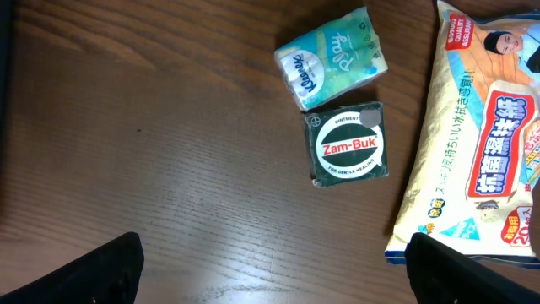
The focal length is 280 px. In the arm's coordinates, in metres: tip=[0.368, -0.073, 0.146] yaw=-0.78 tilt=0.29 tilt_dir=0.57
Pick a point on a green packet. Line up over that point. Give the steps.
Green packet: pixel (331, 60)
Spot straight below the gripper: (260, 159)
Offset right in the image: about 0.051 m
Offset up in the image: about 0.082 m
Image right, in the arm's axes = (cos(yaw), sin(yaw)) = (cos(-0.78), sin(-0.78)) = (0.711, -0.703)
Image up, in the arm's axes = (-sin(yaw), cos(yaw)) = (0.703, 0.711)
Move = offset right * image right + offset up * image up = 0.051 * (0.711, -0.703) + 0.082 * (0.703, 0.711) = (0.094, 0.022) m
Target = tip + move = (0.368, -0.073) + (0.094, 0.022) = (0.462, -0.051) m
Distance to move = sqrt(0.094^2 + 0.022^2) = 0.097 m
Lined up to begin with (within 0.02 m)? 0.097 >= 0.02, so no
